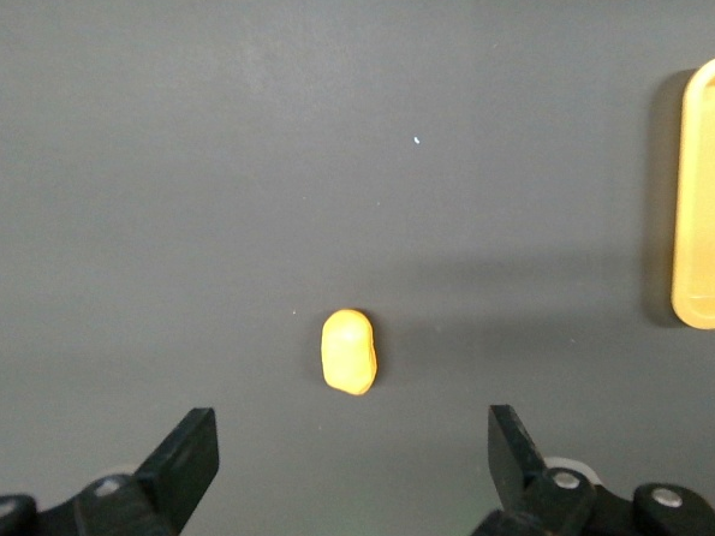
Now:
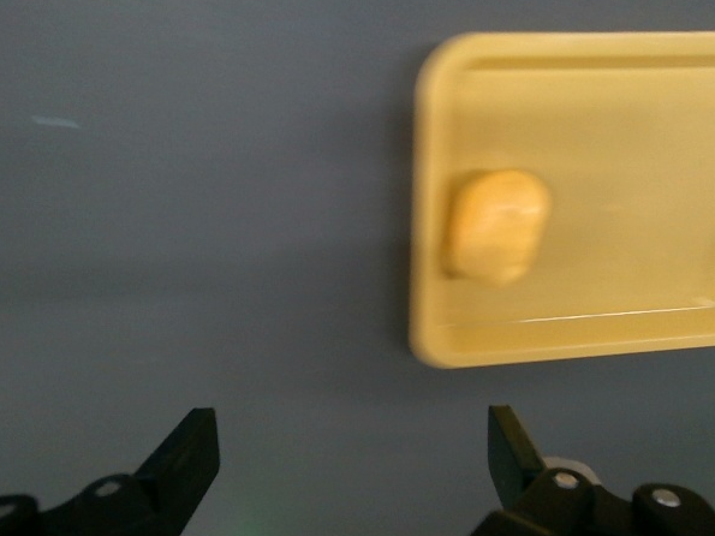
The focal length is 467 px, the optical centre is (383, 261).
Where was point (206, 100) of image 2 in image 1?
[517, 116]
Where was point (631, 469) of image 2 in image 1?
out of view
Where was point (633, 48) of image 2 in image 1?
out of view
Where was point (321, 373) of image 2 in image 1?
[576, 341]
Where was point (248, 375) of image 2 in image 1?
[516, 342]
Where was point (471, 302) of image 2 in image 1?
[709, 273]
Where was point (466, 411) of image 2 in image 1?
[703, 385]
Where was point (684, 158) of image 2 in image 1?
out of view
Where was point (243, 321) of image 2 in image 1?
[519, 291]
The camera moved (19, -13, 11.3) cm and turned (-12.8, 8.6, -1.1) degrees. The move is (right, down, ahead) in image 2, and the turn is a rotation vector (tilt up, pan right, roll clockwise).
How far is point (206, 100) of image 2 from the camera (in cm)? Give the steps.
Match in image 1: (517, 116)
Lens distortion: small
With the camera's turn undone = (517, 116) rotated by (12.8, -8.6, 1.1) degrees = (457, 0)
Parallax in x = 457 - 206 = 251 px
Pixels from centre = 457 - 383 = 74 px
Depth = (focal length × move right - pixels from centre × move ahead) / parallax = (467 × 19 - 74 × 11.3) / 251 = (8873 - 836.2) / 251 = 8036.8 / 251 = 32.0 cm
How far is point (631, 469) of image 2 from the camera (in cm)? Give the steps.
Match in image 1: out of view, so can't triangulate
Depth by eye ≈ 54.0 cm
